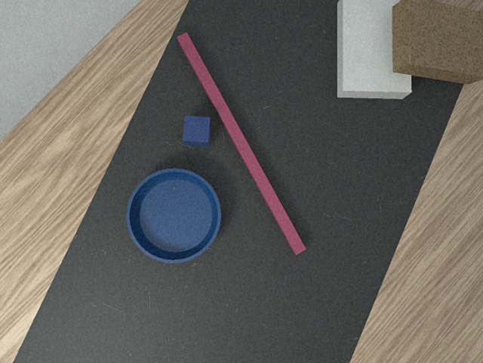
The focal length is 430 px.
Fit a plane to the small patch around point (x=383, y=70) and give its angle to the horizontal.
approx. 0°
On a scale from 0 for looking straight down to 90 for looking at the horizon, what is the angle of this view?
approx. 5°
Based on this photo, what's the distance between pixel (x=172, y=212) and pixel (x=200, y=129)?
approx. 10.2 cm
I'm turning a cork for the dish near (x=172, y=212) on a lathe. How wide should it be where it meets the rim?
approx. 10.0 cm
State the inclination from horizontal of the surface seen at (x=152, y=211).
approx. 0°
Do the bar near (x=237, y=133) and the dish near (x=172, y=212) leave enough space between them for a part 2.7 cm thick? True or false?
true
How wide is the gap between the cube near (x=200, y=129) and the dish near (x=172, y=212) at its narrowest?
approx. 3.2 cm
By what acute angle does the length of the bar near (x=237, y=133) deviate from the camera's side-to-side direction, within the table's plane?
approx. 61°
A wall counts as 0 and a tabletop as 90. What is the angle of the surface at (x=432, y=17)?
approx. 72°
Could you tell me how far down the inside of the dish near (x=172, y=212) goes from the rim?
approx. 1.9 cm
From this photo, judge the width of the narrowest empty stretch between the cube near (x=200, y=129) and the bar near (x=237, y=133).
approx. 1.2 cm
